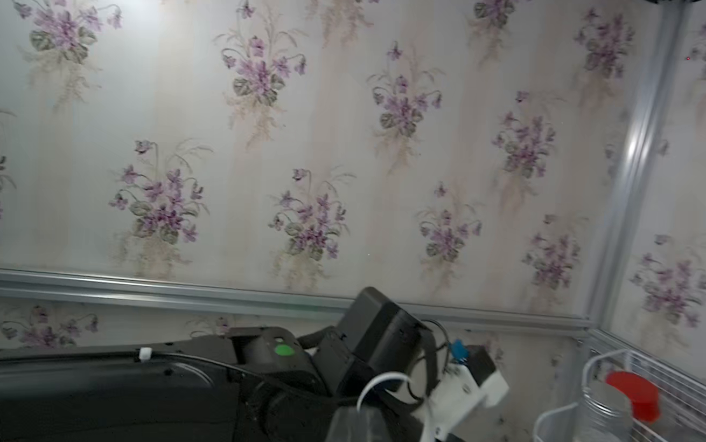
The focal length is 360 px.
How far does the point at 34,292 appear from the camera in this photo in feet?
1.535

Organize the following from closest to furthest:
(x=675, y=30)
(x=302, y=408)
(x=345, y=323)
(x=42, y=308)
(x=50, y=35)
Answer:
1. (x=302, y=408)
2. (x=345, y=323)
3. (x=50, y=35)
4. (x=42, y=308)
5. (x=675, y=30)

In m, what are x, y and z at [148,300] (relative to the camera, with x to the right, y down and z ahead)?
(-0.279, 0.101, 0.493)

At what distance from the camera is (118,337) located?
1.717 ft

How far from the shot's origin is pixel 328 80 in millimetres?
540

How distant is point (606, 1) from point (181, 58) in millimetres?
695

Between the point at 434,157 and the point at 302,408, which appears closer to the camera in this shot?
the point at 302,408

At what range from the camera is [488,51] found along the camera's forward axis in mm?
590

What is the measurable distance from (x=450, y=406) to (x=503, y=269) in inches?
15.02

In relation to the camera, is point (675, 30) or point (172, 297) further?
point (675, 30)

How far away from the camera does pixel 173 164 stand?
50.8 cm

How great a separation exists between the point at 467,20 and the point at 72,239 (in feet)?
2.142

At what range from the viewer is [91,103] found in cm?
47.5

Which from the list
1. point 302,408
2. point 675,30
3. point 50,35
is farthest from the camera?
point 675,30

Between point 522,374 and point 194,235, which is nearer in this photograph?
point 194,235

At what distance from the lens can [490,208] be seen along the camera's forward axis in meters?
0.628

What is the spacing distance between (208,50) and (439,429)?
0.508m

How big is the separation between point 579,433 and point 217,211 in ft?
1.999

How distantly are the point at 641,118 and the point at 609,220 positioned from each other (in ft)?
0.584

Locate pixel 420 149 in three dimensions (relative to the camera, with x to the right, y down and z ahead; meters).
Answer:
(0.109, -0.107, 0.586)

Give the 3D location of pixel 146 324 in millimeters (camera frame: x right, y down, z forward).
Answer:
(-303, 141, 530)

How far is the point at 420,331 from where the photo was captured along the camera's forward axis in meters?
0.282

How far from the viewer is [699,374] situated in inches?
21.88
